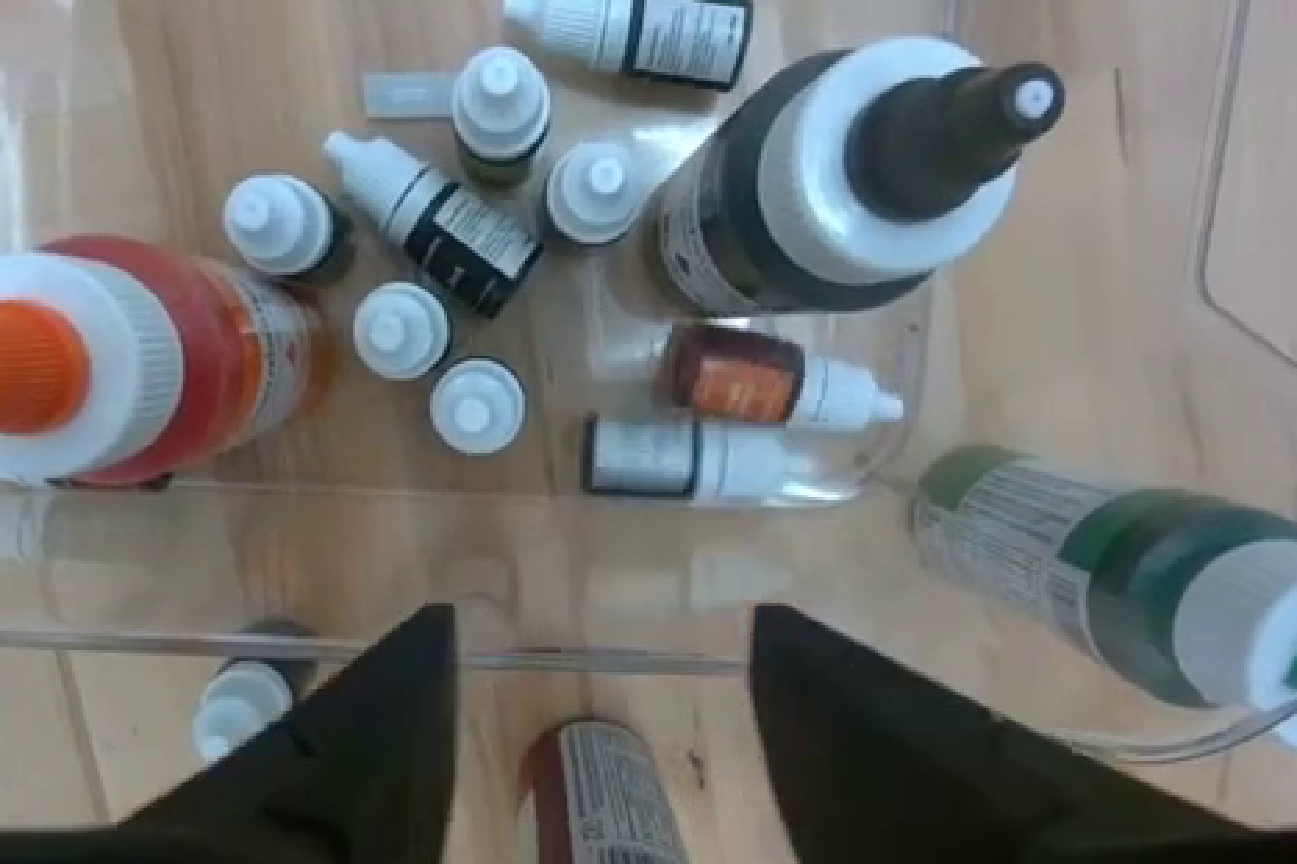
The distance between the camera and the small white-capped bottle seen at (290,231) comes out to 156 millimeters.
The width of the white cap seen at (476,398) is 17 millimeters.
